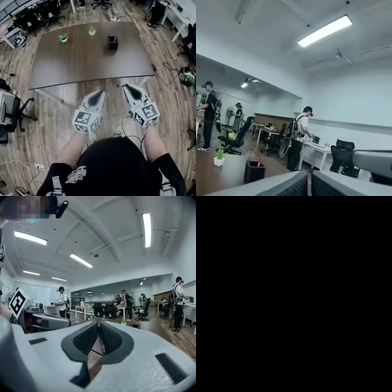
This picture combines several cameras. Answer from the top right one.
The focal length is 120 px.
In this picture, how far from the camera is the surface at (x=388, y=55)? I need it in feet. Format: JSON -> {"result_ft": 7}
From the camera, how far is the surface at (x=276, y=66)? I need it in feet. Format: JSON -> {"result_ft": 11}
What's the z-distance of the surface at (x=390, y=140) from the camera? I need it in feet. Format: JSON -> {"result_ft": 6}
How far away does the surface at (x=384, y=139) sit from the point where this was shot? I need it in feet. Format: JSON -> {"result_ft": 6}
